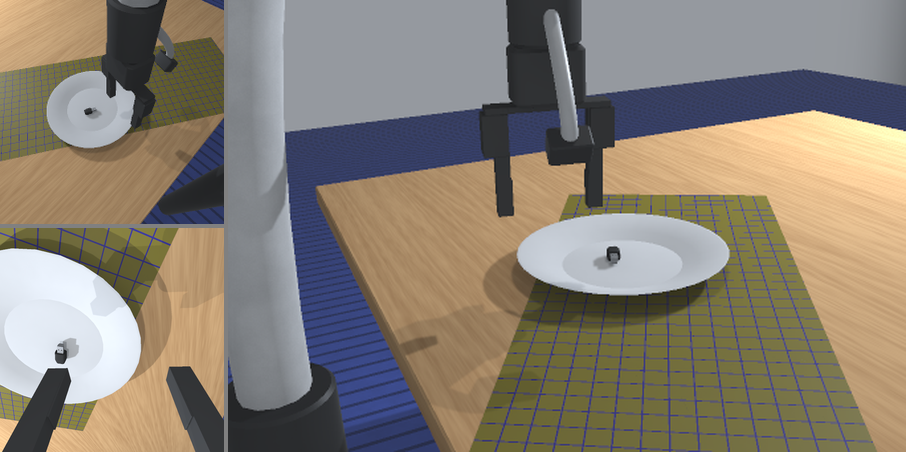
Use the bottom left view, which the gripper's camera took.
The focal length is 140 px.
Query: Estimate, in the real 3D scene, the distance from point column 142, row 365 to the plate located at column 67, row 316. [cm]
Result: Best guess: 13.4 centimeters.
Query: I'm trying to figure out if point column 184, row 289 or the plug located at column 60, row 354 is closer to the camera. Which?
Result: Point column 184, row 289, I think.
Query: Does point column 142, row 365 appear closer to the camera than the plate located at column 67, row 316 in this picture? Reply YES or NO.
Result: NO
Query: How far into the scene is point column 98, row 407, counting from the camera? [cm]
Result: Looks like 30.0 centimeters.
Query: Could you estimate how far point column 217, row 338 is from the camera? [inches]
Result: That's 7.8 inches.
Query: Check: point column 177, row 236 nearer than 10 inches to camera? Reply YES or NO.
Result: YES
